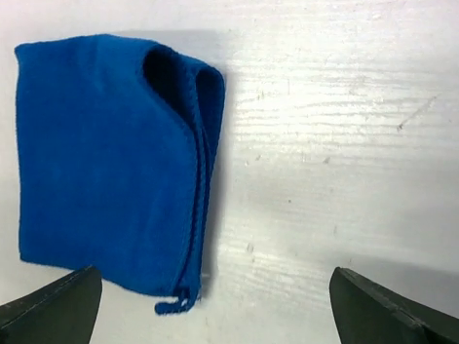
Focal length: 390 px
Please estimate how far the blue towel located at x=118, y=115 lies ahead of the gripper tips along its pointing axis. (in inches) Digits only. 4.0
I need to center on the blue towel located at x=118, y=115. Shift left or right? left
